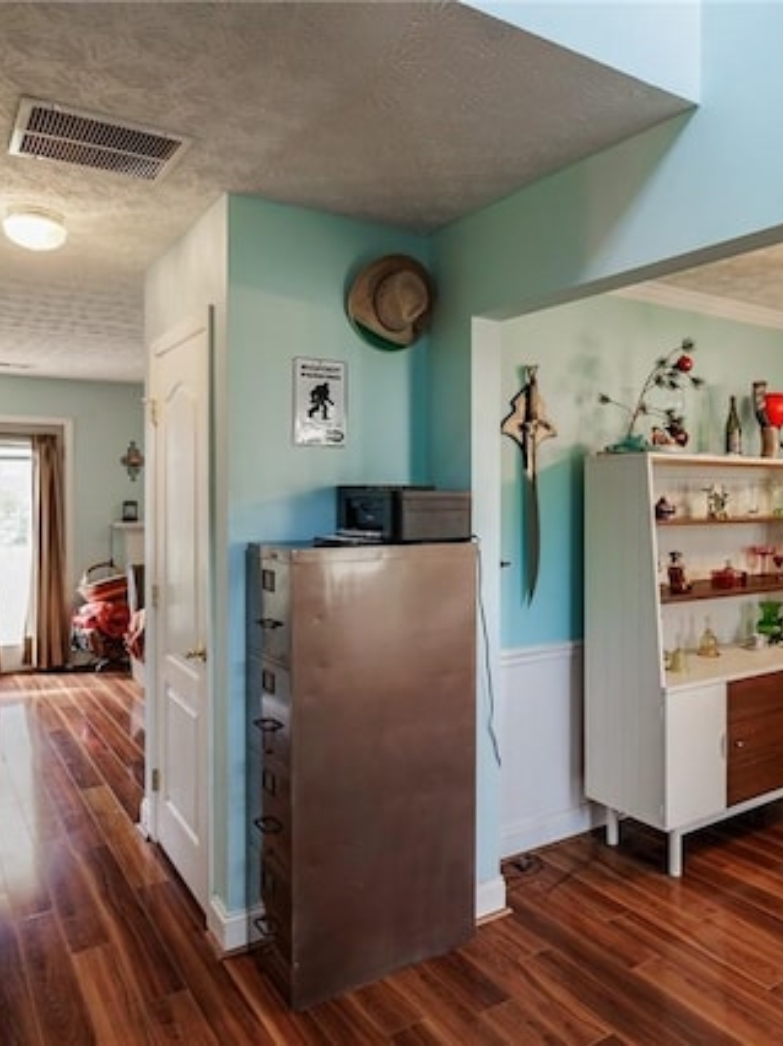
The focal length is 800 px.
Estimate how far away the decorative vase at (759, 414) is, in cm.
394.5
